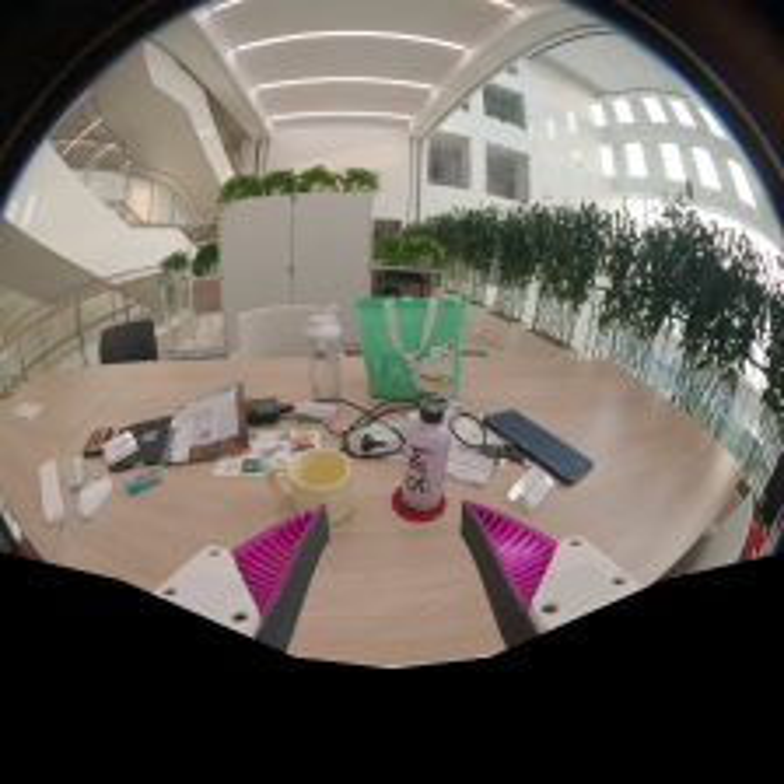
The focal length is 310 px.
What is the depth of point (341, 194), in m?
2.438
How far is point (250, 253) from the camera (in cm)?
250.9
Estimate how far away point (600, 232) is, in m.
2.109
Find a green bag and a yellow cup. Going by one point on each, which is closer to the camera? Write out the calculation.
Green bag: pixel (411, 348), depth ≈ 73.5 cm
Yellow cup: pixel (313, 477), depth ≈ 46.0 cm
Depths: 46.0 < 73.5
Closer: yellow cup
